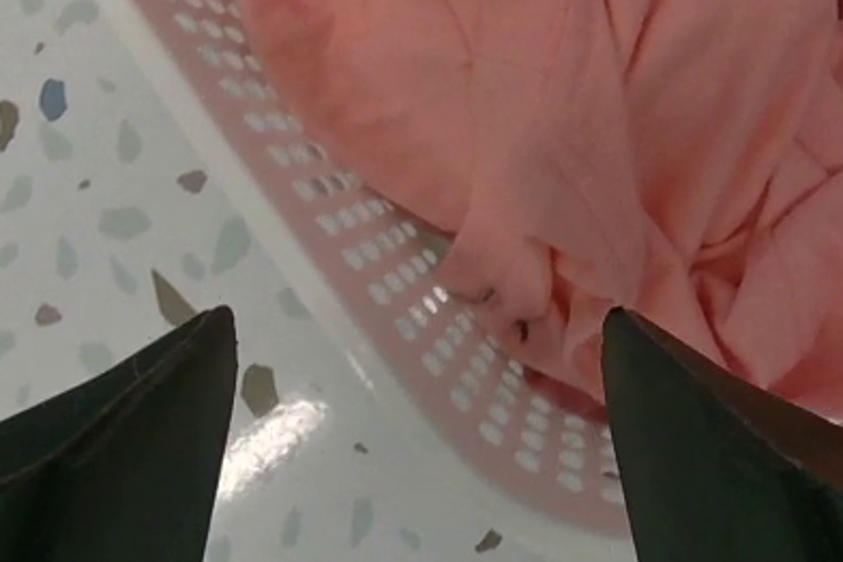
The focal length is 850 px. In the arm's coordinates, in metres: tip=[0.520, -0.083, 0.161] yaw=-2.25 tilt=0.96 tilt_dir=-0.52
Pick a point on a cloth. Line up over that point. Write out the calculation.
Cloth: at (563, 31)
Spot straight below the gripper: (495, 316)
Error right in the picture: about 0.023 m
Error up in the picture: about 0.069 m
Picture right, in the arm's axes = (cos(yaw), sin(yaw)) = (cos(-2.25), sin(-2.25)) = (-0.628, -0.778)
Picture up, in the arm's axes = (-sin(yaw), cos(yaw)) = (0.778, -0.628)
Move = error right * picture right + error up * picture up = 0.023 * (-0.628, -0.778) + 0.069 * (0.778, -0.628) = (0.039, -0.061) m
Target = tip + move = (0.520, -0.083) + (0.039, -0.061) = (0.559, -0.144) m
Length of the move = sqrt(0.039^2 + (-0.061)^2) = 0.072 m
Lined up before the move (within 0.02 m)? 0.072 >= 0.02, so no
